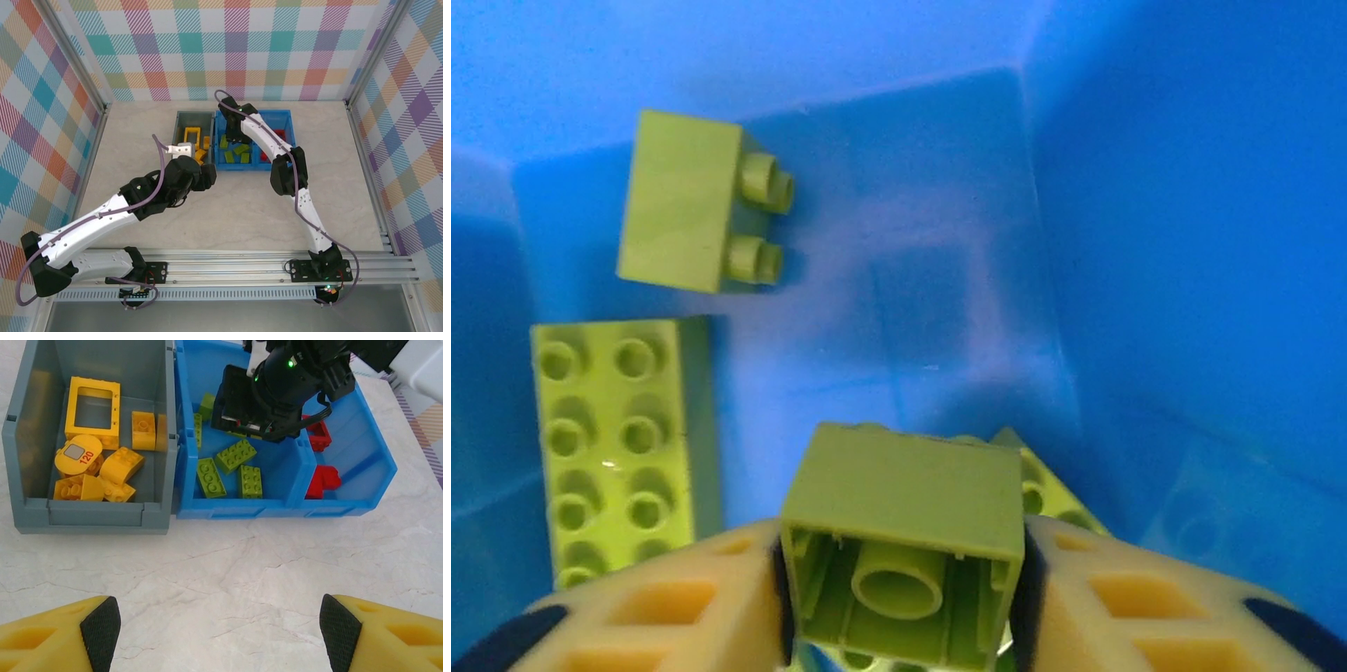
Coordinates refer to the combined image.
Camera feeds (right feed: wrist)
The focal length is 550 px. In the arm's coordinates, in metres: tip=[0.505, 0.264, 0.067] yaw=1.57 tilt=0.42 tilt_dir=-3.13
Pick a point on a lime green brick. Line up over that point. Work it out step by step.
Lime green brick: pixel (902, 525)
Where the gripper would land: (901, 545)
Offset right in the picture ≈ 0.001 m
Offset up in the picture ≈ 0.011 m
Picture right, in the arm's axes = (cos(yaw), sin(yaw)) = (cos(1.57), sin(1.57)) = (0.001, 1.000)
Picture up, in the arm's axes = (-sin(yaw), cos(yaw)) = (-1.000, 0.001)
Move = offset right × picture right + offset up × picture up = 0.001 × (0.001, 1.000) + 0.011 × (-1.000, 0.001) = (-0.011, 0.001) m
Goal = tip + move = (0.505, 0.264) + (-0.011, 0.001) = (0.494, 0.265) m
Length of the move = √((-0.011)² + 0.001²) = 0.011 m
Already lined up (within 0.02 m)? 0.011 < 0.02, so yes
